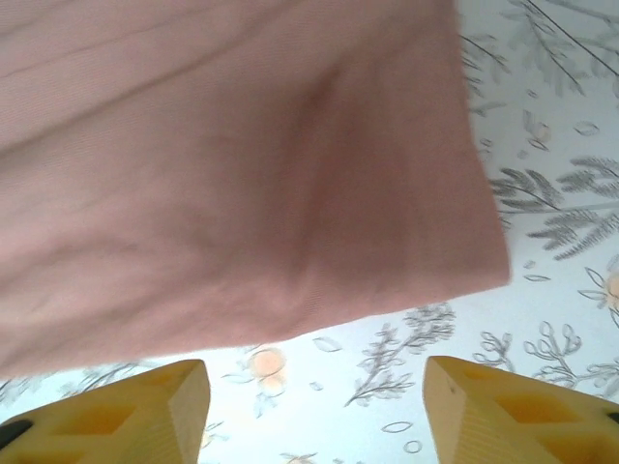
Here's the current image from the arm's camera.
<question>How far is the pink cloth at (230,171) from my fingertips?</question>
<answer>approx 7.6 cm</answer>
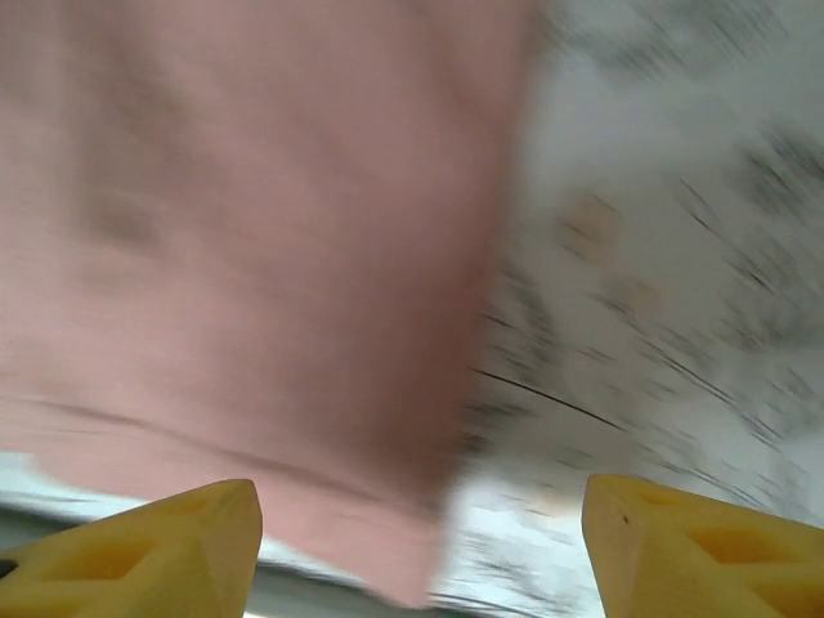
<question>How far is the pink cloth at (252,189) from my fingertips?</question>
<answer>approx 8.5 cm</answer>
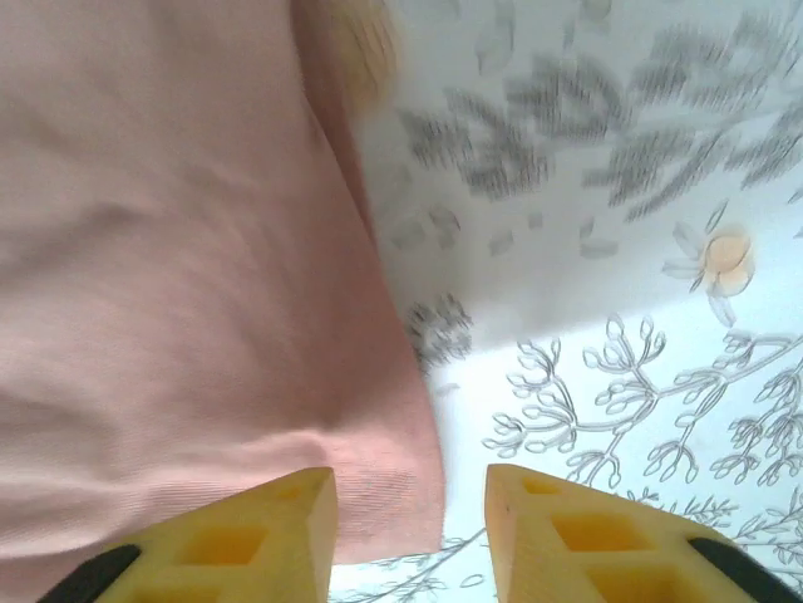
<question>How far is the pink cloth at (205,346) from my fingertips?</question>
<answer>approx 5.7 cm</answer>
